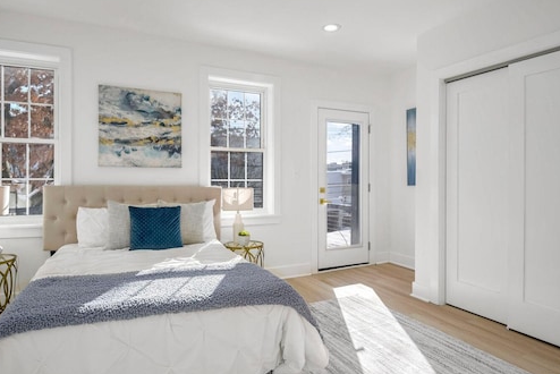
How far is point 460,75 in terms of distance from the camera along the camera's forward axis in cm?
336

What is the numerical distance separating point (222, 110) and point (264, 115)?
0.53 meters

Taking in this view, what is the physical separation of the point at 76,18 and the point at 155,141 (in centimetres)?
131

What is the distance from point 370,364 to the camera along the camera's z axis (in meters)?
2.32

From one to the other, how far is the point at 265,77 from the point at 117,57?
1.63 metres

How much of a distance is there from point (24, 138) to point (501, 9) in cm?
433

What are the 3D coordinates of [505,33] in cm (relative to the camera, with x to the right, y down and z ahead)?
(180, -123, 298)

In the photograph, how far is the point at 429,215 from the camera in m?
3.62

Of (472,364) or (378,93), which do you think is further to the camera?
(378,93)

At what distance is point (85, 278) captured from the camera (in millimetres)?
2066

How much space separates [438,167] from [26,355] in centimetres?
345

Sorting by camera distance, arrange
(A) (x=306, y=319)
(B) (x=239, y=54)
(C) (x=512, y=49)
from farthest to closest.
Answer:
(B) (x=239, y=54)
(C) (x=512, y=49)
(A) (x=306, y=319)

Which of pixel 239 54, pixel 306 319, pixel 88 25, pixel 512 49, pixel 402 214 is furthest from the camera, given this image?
pixel 402 214

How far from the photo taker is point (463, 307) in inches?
133

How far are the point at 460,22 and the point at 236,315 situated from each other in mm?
3209

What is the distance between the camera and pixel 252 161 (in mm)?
4339

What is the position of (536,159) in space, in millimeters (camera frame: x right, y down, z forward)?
(1937, -208, 2795)

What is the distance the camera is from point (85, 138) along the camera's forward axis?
3394mm

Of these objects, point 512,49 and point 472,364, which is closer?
point 472,364

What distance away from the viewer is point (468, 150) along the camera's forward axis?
335 cm

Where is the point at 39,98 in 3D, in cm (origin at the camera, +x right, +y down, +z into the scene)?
(-233, -86, 335)

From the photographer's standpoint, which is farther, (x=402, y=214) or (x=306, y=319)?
(x=402, y=214)

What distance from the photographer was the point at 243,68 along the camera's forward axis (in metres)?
4.14
